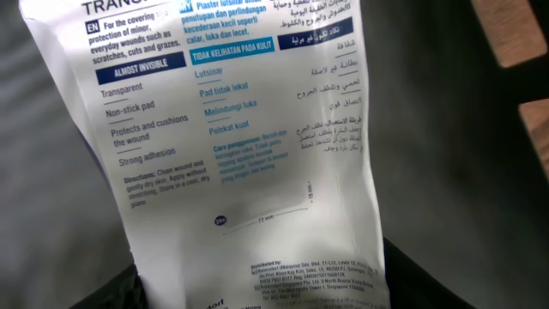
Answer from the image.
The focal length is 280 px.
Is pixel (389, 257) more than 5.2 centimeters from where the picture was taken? Yes.
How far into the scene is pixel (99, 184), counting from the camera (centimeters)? 10.8 centimeters.
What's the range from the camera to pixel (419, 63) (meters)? 0.122 meters.
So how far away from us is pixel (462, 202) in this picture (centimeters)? 12.4 centimeters.
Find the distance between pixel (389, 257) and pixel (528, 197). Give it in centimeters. 9.8 centimeters.
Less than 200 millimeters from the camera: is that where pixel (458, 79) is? Yes.
